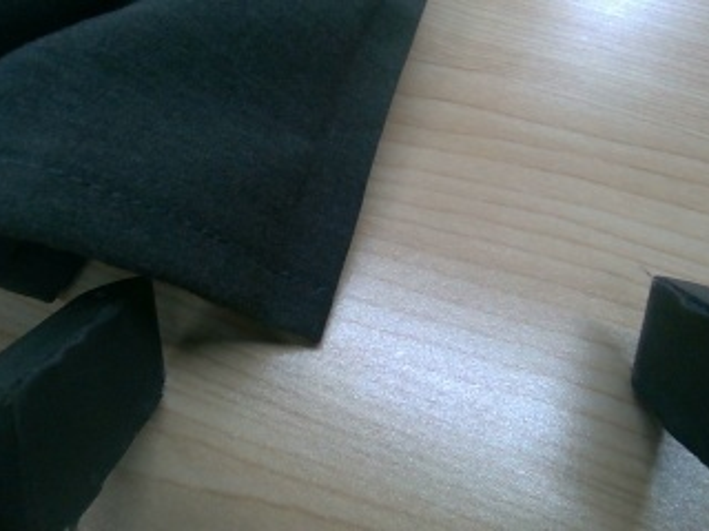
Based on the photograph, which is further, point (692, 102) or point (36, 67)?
point (692, 102)

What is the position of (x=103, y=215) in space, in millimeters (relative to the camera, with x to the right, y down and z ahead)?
(-37, -7, 70)

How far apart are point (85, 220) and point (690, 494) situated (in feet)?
0.39

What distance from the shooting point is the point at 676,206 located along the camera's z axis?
0.12 metres

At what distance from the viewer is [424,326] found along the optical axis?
0.11 m

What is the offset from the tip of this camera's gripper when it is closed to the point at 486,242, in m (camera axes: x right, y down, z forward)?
(0.023, -0.012, 0.002)

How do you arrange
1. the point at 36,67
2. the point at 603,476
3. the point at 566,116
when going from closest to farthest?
the point at 36,67, the point at 603,476, the point at 566,116

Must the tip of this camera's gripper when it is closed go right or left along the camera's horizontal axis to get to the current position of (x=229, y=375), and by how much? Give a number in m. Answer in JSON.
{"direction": "left", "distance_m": 0.035}

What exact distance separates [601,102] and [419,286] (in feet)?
0.25

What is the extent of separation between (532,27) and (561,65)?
16mm

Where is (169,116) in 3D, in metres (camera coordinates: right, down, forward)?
(-0.031, -0.025, 0.079)

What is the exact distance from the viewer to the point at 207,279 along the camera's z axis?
0.08 meters

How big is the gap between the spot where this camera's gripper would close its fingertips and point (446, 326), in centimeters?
1.5

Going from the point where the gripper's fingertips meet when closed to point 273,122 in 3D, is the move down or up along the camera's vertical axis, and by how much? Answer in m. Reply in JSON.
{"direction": "up", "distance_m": 0.034}

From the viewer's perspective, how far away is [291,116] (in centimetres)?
9.4

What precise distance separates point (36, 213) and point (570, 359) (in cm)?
10.1

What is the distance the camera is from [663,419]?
7.9cm

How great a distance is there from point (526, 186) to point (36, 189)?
10.3cm

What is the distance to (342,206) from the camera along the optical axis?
0.320 feet

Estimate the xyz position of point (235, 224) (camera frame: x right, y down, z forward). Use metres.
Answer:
(-0.021, -0.007, 0.084)

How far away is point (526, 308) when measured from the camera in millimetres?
108

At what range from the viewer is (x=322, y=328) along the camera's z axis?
0.338 ft

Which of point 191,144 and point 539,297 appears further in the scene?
point 539,297

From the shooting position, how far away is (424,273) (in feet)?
0.36

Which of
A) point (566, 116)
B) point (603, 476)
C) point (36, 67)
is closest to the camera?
point (36, 67)

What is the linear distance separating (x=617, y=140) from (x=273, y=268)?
98mm

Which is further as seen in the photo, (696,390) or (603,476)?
(603,476)
